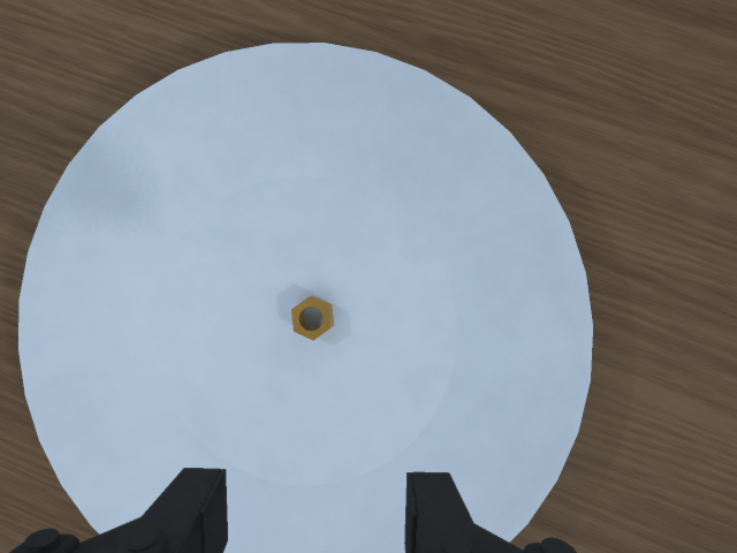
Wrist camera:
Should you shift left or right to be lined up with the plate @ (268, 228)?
left
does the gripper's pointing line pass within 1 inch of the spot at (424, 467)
no
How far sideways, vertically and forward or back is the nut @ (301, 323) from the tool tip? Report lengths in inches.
left 0.7, up 0.2, forward 4.9
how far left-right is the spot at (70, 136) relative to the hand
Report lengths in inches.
left 5.0
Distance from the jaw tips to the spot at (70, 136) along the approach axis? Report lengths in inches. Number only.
6.2
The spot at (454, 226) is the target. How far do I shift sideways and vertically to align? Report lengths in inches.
right 1.8, up 1.8
